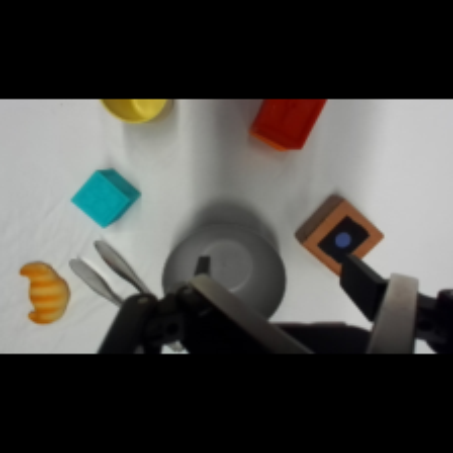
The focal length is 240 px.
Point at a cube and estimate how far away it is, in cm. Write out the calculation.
Position in the image: (106, 197)
Edges: (87, 180), (121, 211)
Size in pixels = sqrt((121 - 87)**2 + (211 - 180)**2) = 46 px
Actual size ~ 5.7 cm
Distance from the camera = focal length * actual size / size in pixels = 240 * 5.7 / 46 = 29.7 cm
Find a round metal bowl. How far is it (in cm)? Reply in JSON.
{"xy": [225, 265], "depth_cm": 39.9}
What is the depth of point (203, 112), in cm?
34.5
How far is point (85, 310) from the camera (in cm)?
41.8
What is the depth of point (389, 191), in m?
0.379
